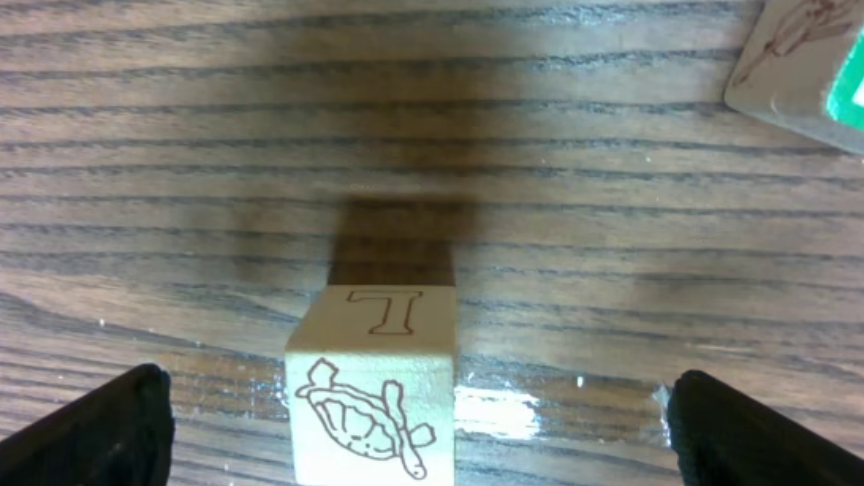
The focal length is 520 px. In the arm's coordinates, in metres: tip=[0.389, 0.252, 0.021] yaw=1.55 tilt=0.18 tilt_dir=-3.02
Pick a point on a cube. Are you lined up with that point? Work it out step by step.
Cube: at (371, 349)
Where the gripper would land: (431, 395)
Error right in the image ≈ -0.009 m
Error up in the image ≈ 0.015 m
Image right, in the arm's axes = (cos(yaw), sin(yaw)) = (cos(1.55), sin(1.55)) = (0.021, 1.000)
Image up, in the arm's axes = (-sin(yaw), cos(yaw)) = (-1.000, 0.021)
Move = error right · image right + error up · image up = -0.009 · (0.021, 1.000) + 0.015 · (-1.000, 0.021) = (-0.015, -0.009) m
Target = tip + move = (0.389, 0.252) + (-0.015, -0.009) = (0.374, 0.243) m
Length of the move = √((-0.015)² + (-0.009)²) = 0.017 m
Lined up (within 0.02 m)? 0.017 < 0.02, so yes
